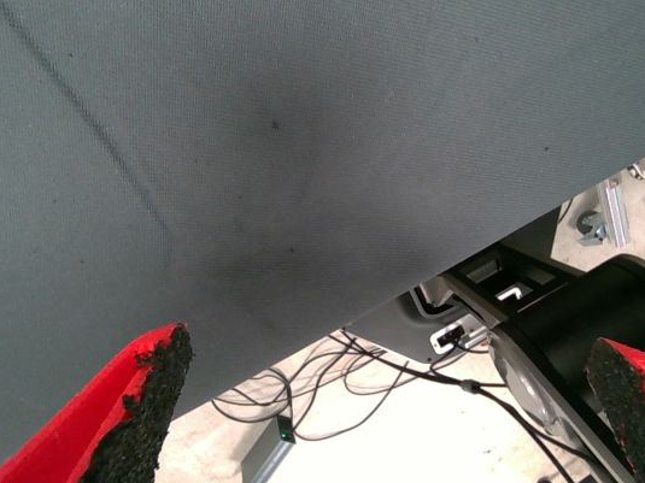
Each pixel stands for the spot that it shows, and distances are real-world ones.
[INFO] distance from the spot at column 598, row 301 to the spot at column 317, row 222: 15.8 inches
[INFO] Distance (the spot at column 437, row 223, the spot at column 503, row 122): 1.8 inches
[INFO] depth to the spot at column 598, row 301: 17.9 inches
[INFO] which farther the spot at column 399, row 194 vs the spot at column 141, row 437: the spot at column 399, row 194
[INFO] lens-to-spot at column 503, row 122 distance: 6.8 inches
[INFO] distance camera to the spot at column 437, row 223: 7.2 inches
